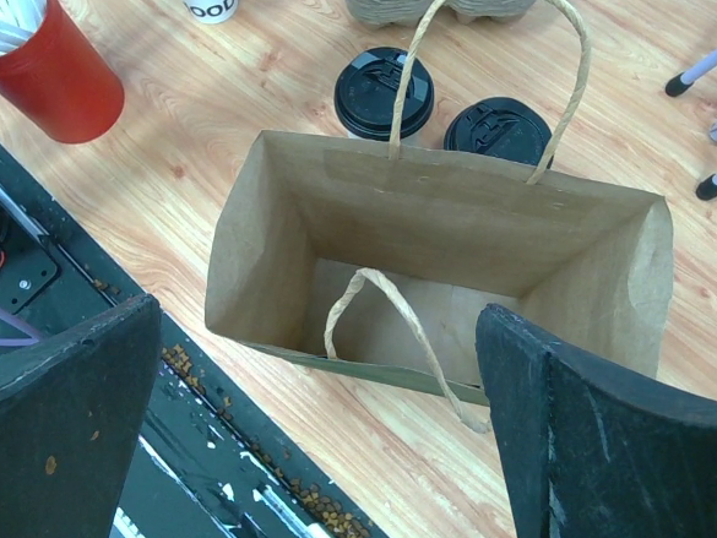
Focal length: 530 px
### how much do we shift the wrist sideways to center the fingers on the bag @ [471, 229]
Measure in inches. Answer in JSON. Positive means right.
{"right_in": 3.8}

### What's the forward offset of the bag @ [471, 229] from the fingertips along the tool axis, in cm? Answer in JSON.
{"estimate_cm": 15.5}

